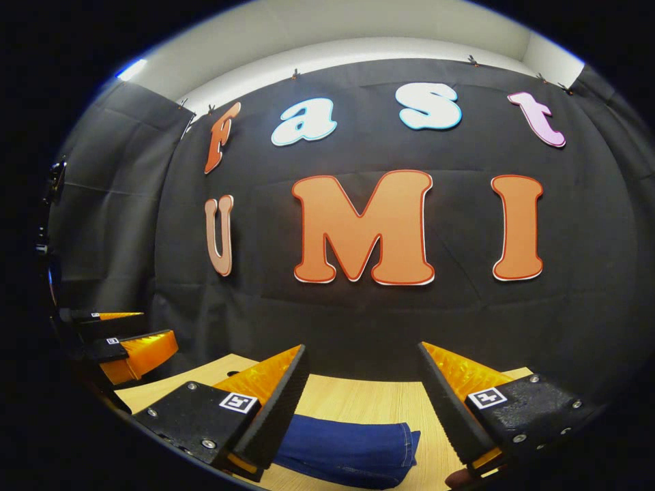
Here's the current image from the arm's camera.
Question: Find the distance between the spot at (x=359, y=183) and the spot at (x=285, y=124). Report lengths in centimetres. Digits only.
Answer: 41

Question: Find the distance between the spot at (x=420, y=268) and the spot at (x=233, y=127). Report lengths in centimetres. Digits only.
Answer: 96

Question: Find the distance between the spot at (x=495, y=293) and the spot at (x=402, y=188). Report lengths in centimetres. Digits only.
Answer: 37

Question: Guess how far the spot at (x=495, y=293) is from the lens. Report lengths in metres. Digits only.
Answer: 0.40

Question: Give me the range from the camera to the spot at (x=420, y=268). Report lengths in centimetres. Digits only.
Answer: 47

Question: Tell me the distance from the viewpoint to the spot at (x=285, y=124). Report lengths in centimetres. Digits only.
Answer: 66

